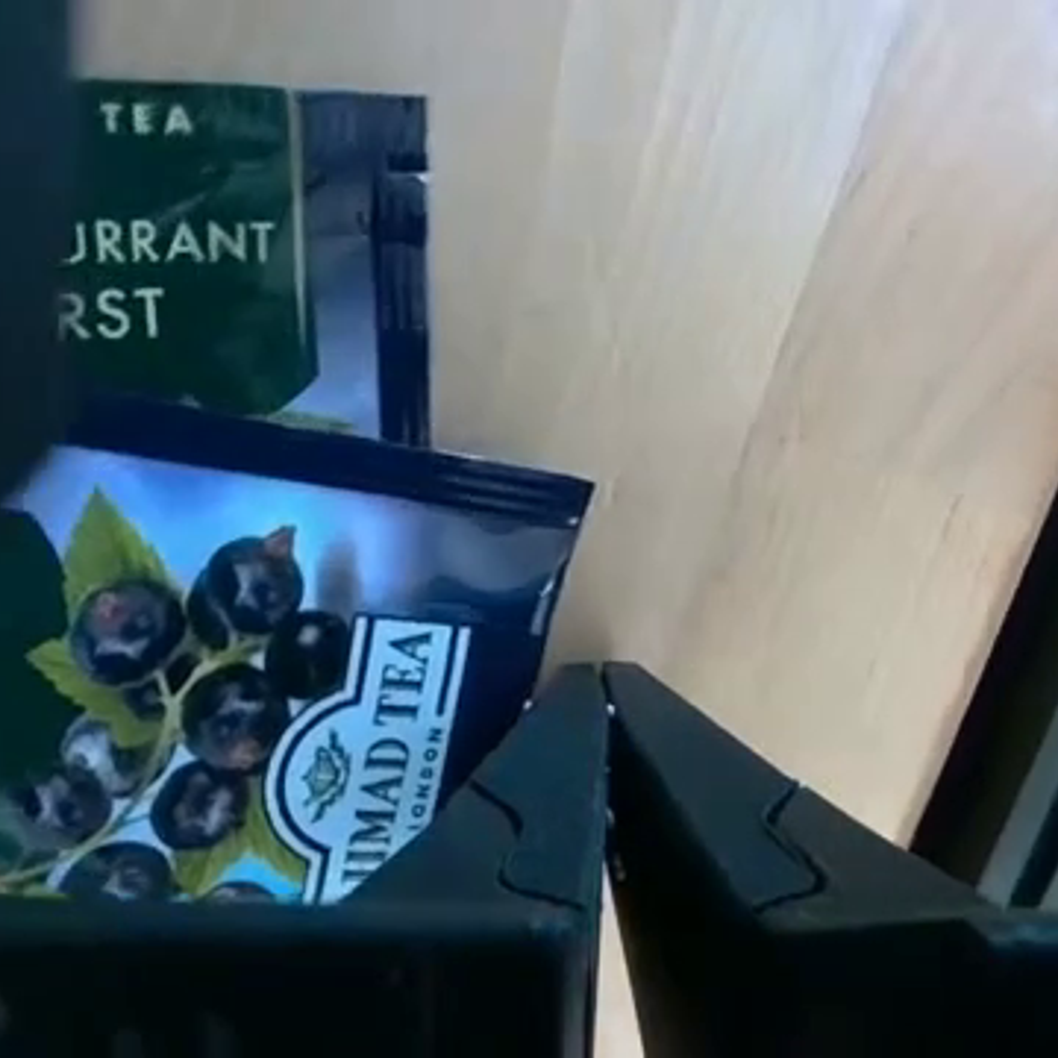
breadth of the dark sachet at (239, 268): 3 cm
